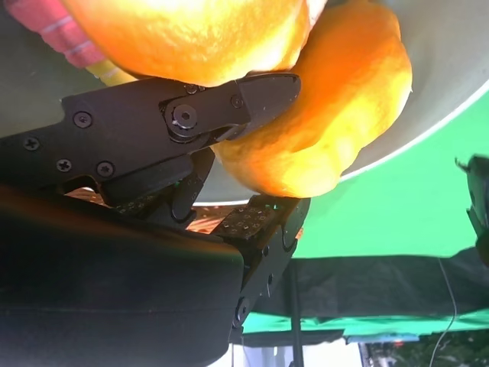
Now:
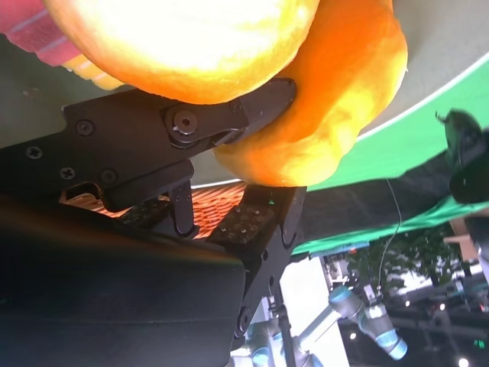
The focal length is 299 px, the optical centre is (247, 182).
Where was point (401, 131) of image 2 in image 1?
[447, 200]
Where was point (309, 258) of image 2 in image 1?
[345, 342]
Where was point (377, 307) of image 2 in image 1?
out of view
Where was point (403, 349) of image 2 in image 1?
out of view
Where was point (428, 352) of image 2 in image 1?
out of view
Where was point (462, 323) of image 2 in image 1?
out of view
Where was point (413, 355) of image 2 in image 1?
out of view
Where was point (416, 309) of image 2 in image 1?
out of view
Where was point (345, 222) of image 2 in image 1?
[387, 303]
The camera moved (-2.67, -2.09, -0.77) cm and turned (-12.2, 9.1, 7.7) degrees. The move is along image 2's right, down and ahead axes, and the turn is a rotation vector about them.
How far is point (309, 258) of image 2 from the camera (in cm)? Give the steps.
In image 1: (345, 342)
Lens distortion: small
With the camera's turn undone = (345, 342) rotated by (12.2, -9.1, -7.7) degrees = (303, 254)
Shift in x = 303 - 309 = -6 px, too small to triangulate
Estimated depth: about 178.3 cm
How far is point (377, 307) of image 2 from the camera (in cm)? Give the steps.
In image 1: out of view, so can't triangulate
Estimated depth: about 106.1 cm
